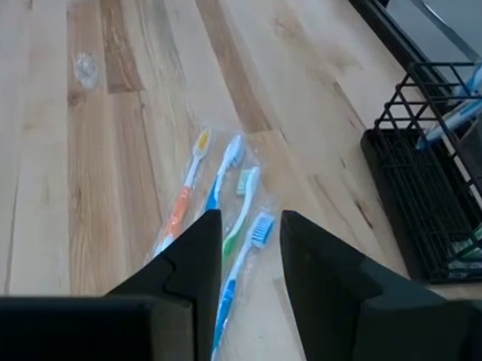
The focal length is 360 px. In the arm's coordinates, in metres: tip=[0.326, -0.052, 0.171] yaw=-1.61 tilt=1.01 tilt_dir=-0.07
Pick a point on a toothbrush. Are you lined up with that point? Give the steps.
Toothbrush: pixel (233, 156)
Where the gripper would land if lowered vertically: (218, 345)
Error right in the picture ≈ 0.013 m
Error up in the picture ≈ 0.165 m
Picture right, in the arm's axes = (cos(yaw), sin(yaw)) = (cos(-1.61), sin(-1.61)) = (-0.039, -0.999)
Picture up, in the arm's axes = (-sin(yaw), cos(yaw)) = (0.999, -0.039)
Move = error right * picture right + error up * picture up = 0.013 * (-0.039, -0.999) + 0.165 * (0.999, -0.039) = (0.164, -0.019) m
Goal = tip + move = (0.326, -0.052) + (0.164, -0.019) = (0.490, -0.071) m
Distance to move = sqrt(0.164^2 + (-0.019)^2) = 0.165 m
Lined up (within 0.02 m)? 0.165 >= 0.02, so no
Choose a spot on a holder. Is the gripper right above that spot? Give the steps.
Holder: pixel (437, 200)
Where the gripper would land if lowered vertically: (218, 345)
Error right in the picture ≈ 0.192 m
Error up in the picture ≈ 0.115 m
Picture right, in the arm's axes = (cos(yaw), sin(yaw)) = (cos(-1.61), sin(-1.61)) = (-0.039, -0.999)
Picture up, in the arm's axes = (-sin(yaw), cos(yaw)) = (0.999, -0.039)
Move = error right * picture right + error up * picture up = 0.192 * (-0.039, -0.999) + 0.115 * (0.999, -0.039) = (0.107, -0.196) m
Goal = tip + move = (0.326, -0.052) + (0.107, -0.196) = (0.433, -0.248) m
Distance to move = sqrt(0.107^2 + (-0.196)^2) = 0.223 m
Lined up (within 0.02 m)? 0.223 >= 0.02, so no
